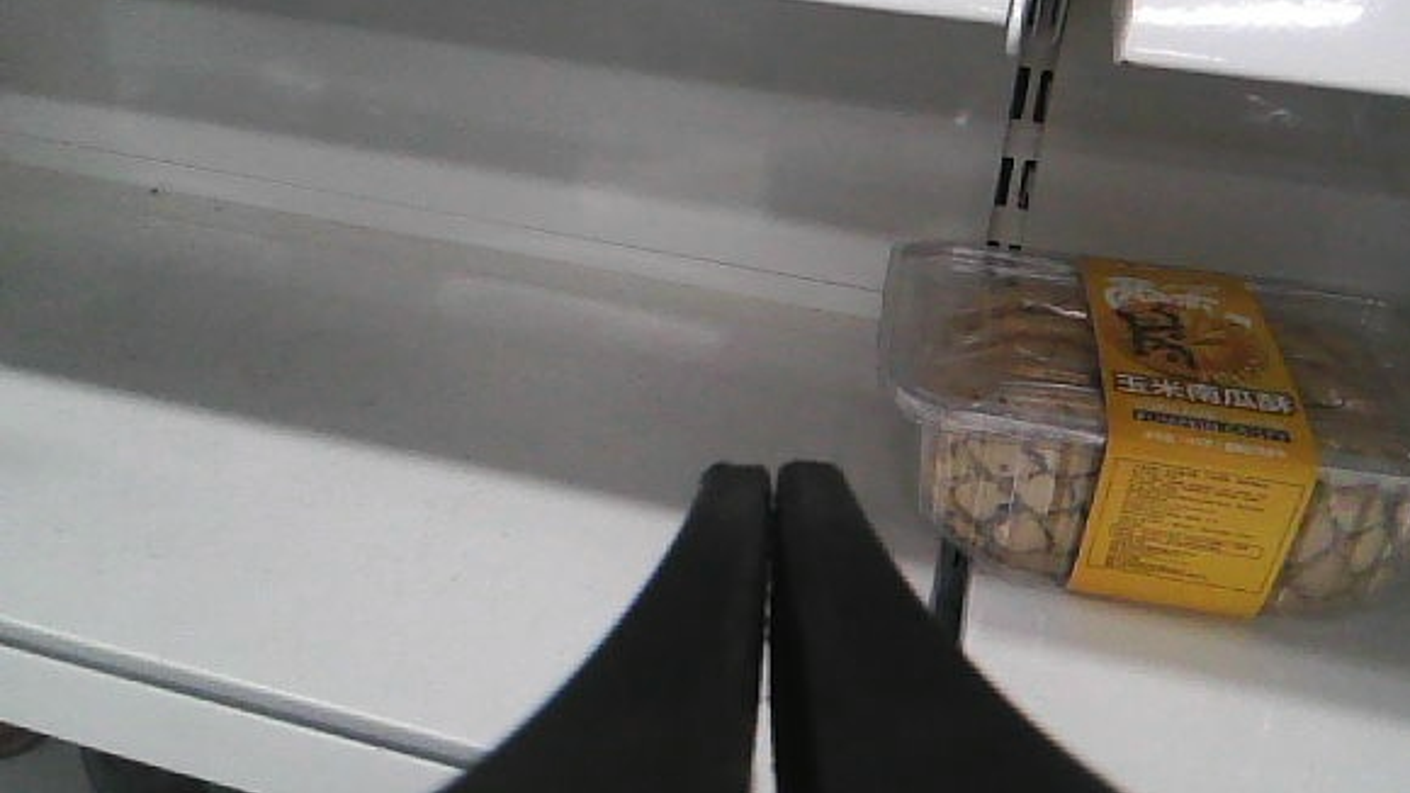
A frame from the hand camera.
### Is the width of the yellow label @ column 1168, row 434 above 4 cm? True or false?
True

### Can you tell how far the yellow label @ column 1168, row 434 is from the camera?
43.7 cm

